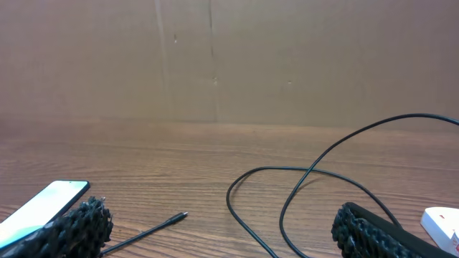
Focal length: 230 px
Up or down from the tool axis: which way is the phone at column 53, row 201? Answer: Down.
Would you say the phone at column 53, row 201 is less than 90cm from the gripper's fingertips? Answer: Yep.
